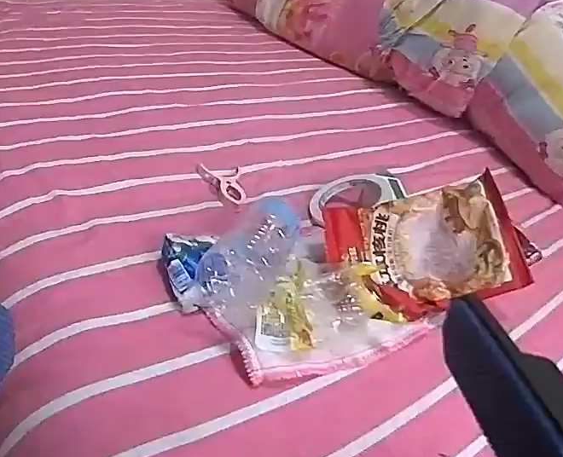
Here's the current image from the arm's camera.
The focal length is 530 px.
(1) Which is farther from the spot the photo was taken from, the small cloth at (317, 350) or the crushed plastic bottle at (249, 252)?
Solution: the crushed plastic bottle
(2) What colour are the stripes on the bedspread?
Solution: White
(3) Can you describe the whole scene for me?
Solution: A few items, including an empty-looking bottle, some food packaging and a roll of tape, are gathered on a small cloth on a striped bedspread. A small clip lies nearby, and some patterned bedding is bunched up at the top right. A dark object, probably part of the gripper, pokes in at the lower right.
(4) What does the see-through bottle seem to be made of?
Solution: It seems to be made of clear plastic.
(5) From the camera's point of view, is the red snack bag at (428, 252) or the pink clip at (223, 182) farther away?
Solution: the pink clip
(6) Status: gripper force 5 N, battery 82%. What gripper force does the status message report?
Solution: The status message reports a gripper force of 5 N.
